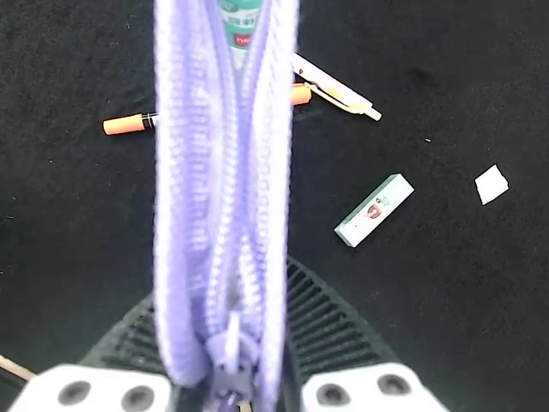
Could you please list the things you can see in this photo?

A purple zippered item, an orange marker, a white and orange pen, a small white-and-green box-shaped item, a white scrap, part of a green labelled item, and a gripper on a dark surface.

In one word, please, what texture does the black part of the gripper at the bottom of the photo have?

Ridged

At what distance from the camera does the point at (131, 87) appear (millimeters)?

269 mm

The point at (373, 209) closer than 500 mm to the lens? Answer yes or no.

yes

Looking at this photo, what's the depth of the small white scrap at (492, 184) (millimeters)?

295 mm

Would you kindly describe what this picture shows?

A gripper is holding up a light purple zippered item in front of the camera, above a dark surface with a few pens and small items scattered on it.

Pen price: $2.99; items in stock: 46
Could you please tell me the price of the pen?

$2.99

